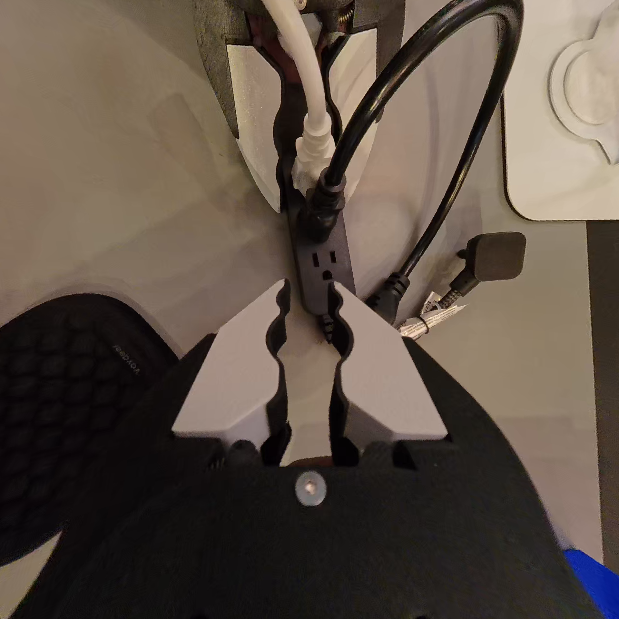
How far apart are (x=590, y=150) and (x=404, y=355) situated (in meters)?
0.314

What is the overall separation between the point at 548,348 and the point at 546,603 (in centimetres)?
27.2

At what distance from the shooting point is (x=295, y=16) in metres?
0.092

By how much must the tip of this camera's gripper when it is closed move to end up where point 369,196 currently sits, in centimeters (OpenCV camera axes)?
(4.9, -7.9, 6.2)

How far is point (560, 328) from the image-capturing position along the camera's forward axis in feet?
0.785

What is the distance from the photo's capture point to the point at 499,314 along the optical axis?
9.10 inches

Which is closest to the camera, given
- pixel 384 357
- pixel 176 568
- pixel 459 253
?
pixel 176 568

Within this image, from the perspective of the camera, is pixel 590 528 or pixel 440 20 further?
pixel 590 528

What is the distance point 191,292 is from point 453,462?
0.190m

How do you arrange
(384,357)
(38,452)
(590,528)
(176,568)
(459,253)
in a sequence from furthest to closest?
(590,528)
(459,253)
(38,452)
(384,357)
(176,568)

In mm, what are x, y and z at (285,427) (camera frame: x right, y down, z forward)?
(-19, 93, 204)

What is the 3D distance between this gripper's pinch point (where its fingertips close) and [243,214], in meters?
0.092

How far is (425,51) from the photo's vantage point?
0.092m

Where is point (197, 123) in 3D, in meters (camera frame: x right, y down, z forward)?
(-0.084, -0.140, 0.196)

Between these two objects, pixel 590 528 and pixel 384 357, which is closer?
pixel 384 357

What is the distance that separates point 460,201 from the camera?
0.225 metres

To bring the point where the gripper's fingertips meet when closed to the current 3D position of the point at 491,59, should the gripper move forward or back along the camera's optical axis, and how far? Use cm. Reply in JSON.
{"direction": "forward", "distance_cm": 7.5}

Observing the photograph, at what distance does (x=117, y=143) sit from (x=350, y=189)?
173 mm

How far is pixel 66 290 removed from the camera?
0.607 feet

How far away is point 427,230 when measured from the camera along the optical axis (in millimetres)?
204

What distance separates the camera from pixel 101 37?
186 millimetres

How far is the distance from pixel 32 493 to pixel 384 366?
0.238 meters

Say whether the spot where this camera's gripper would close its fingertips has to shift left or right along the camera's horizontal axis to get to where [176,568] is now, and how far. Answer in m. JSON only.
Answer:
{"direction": "left", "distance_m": 0.021}

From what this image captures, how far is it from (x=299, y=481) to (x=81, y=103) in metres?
0.276

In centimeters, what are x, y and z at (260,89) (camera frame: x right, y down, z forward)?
(-2.7, -11.9, 14.1)

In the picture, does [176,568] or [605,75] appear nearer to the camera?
[176,568]

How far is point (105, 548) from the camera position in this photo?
1.65 inches
